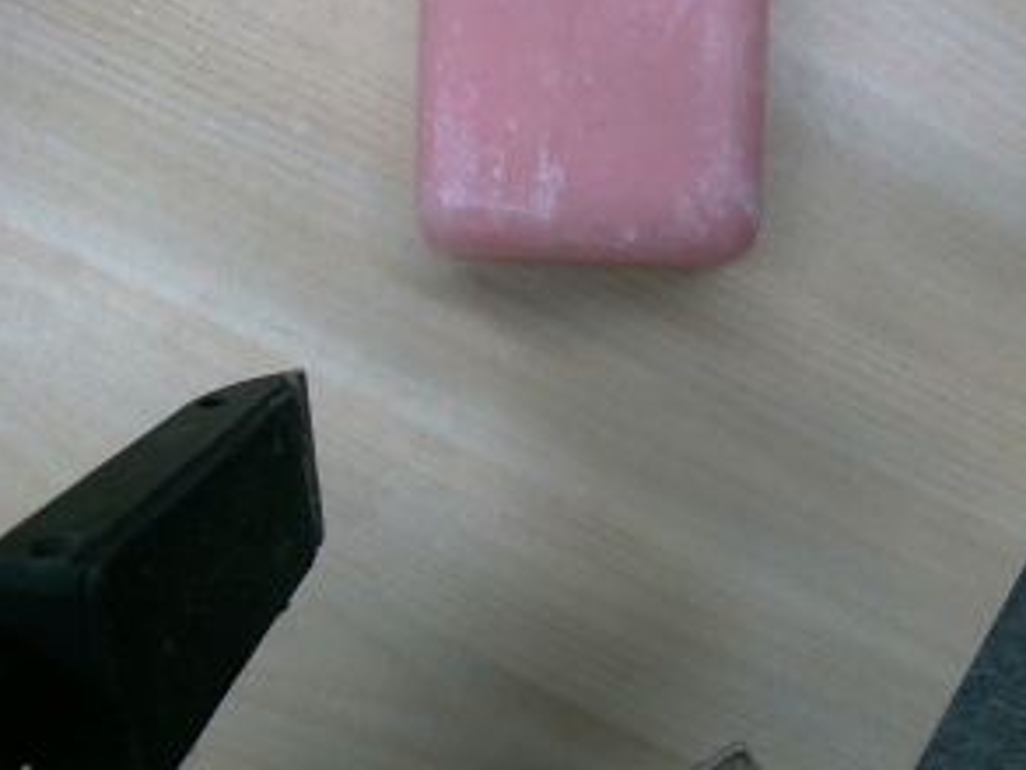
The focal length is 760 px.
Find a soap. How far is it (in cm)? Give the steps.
Position in the image: (590, 92)
Edge pixels: (418, 98), (765, 98)
Size in the image = 765 - 418 = 347 px
Real size ≈ 5.1 cm
Depth = focal length · real size / size in the image = 760 · 5.1 / 347 = 11.2 cm
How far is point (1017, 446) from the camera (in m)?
0.147
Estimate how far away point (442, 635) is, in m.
0.149
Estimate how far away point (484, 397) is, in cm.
14.4
